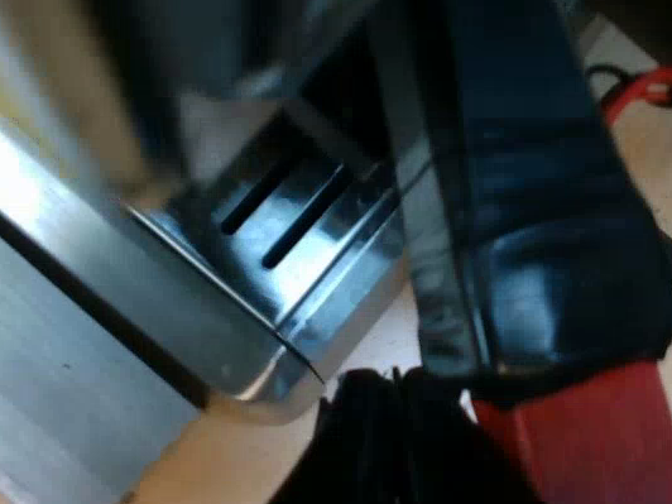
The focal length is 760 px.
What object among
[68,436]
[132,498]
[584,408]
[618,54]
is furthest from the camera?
[618,54]

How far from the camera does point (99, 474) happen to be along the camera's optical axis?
0.21 m

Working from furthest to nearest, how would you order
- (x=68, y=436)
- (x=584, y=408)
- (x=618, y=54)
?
(x=618, y=54), (x=68, y=436), (x=584, y=408)

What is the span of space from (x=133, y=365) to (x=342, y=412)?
132 millimetres

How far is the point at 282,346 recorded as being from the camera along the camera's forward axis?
0.22m

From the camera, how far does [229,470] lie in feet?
0.86

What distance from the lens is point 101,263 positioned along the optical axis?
218 millimetres

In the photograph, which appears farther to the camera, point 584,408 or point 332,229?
point 332,229

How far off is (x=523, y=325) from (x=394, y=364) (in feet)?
0.62

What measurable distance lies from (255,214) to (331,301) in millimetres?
34

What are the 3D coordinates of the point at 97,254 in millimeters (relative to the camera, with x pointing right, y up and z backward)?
(-66, -1, -218)

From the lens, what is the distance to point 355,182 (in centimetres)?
23.1

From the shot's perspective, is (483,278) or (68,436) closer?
(483,278)

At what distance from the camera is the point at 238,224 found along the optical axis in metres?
0.22

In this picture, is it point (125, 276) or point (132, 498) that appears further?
point (132, 498)

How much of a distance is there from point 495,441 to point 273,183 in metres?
0.15

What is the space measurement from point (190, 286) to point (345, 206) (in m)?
0.05

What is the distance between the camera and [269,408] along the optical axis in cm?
22.8

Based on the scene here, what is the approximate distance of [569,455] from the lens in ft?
0.30

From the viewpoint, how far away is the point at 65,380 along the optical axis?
8.46 inches

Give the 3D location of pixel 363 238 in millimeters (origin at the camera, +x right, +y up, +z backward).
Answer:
(8, 4, -230)

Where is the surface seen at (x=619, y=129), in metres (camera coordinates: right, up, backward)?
(0.116, 0.050, -0.311)

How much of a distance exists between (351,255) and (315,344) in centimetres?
2.8
